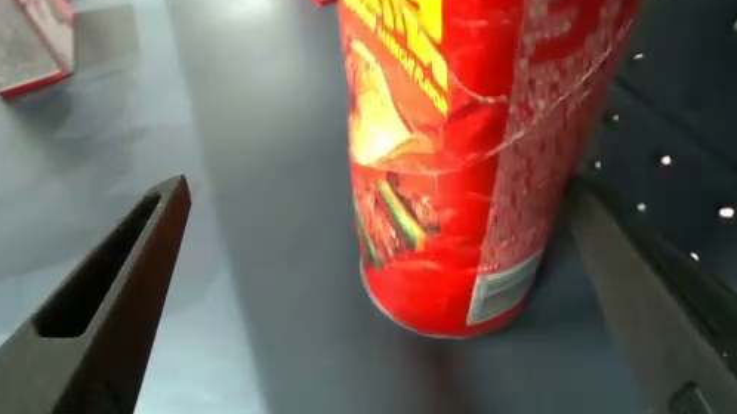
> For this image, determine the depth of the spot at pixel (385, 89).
Around 106 mm.
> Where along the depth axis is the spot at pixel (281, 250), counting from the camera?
Close to 233 mm.
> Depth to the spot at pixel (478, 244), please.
134 mm, roughly.
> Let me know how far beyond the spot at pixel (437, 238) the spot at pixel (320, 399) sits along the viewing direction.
53 mm farther.
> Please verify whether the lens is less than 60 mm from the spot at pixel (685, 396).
No
